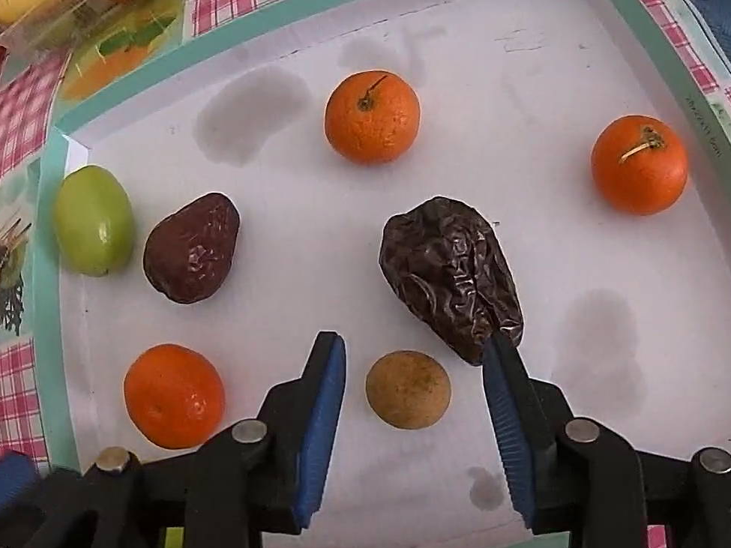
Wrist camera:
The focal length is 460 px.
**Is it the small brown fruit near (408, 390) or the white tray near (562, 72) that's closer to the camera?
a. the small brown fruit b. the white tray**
a. the small brown fruit

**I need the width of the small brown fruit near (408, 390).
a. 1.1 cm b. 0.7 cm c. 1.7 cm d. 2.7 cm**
d. 2.7 cm

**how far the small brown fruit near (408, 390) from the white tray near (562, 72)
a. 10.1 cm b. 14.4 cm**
b. 14.4 cm

